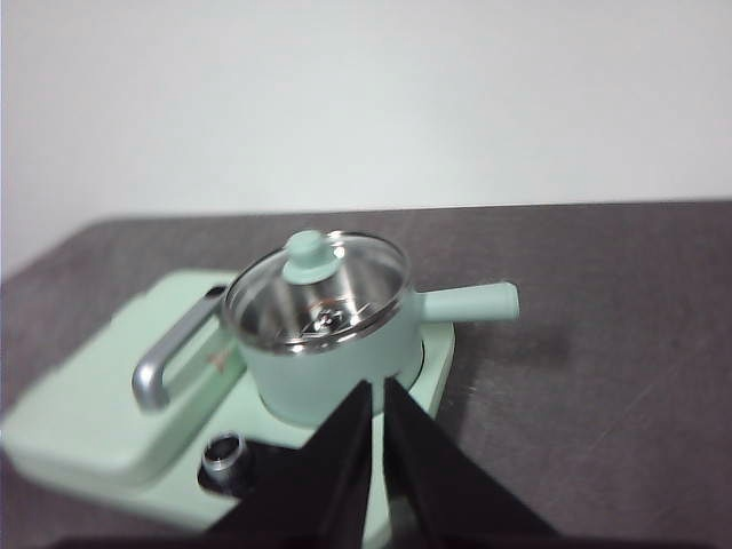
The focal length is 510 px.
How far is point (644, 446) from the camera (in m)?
0.41
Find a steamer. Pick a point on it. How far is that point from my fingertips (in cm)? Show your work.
Where the fingertips would meet: pixel (379, 396), depth ≈ 12.3 cm
Steamer: pixel (326, 372), depth ≈ 37.6 cm
Forward = object depth - fingertip depth = 37.6 - 12.3 = 25.3 cm
Right of the fingertips ≈ -3.6 cm
Down from the fingertips ≈ 4.3 cm
Total distance = sqrt(forward^2 + right^2 + down^2) = sqrt(25.3^2 + (-3.6)^2 + 4.3^2) = 25.9 cm
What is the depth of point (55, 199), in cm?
109.2
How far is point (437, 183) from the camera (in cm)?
80.4
